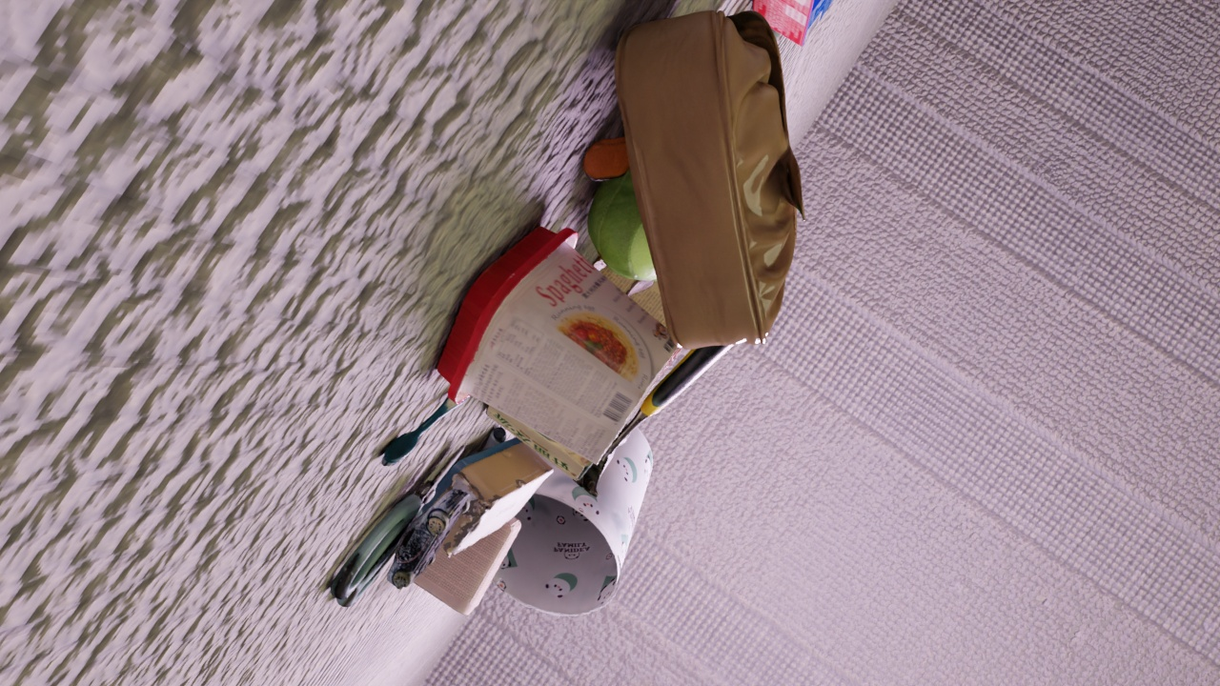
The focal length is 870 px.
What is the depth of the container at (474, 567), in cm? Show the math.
Edges: (517, 519), (457, 612)
Actual size ~ 12.9 cm
Size in pixels = sqrt((517 - 457)**2 + (612 - 519)**2) = 111 px
Depth = focal length * actual size / size in pixels = 870 * 12.9 / 111 = 101.1 cm
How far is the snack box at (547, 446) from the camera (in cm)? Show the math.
Edges: (655, 282), (532, 450)
Actual size ~ 20.3 cm
Size in pixels = sqrt((655 - 532)**2 + (450 - 282)**2) = 208 px
Depth = focal length * actual size / size in pixels = 870 * 20.3 / 208 = 84.9 cm
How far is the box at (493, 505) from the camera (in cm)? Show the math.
Edges: (445, 540), (555, 470)
Actual size ~ 13.5 cm
Size in pixels = sqrt((555 - 445)**2 + (540 - 470)**2) = 130 px
Depth = focal length * actual size / size in pixels = 870 * 13.5 / 130 = 90.3 cm
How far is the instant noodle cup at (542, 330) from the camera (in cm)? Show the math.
Edges: (574, 231), (456, 400)
Actual size ~ 13.7 cm
Size in pixels = sqrt((574 - 456)**2 + (400 - 231)**2) = 206 px
Depth = focal length * actual size / size in pixels = 870 * 13.7 / 206 = 57.9 cm
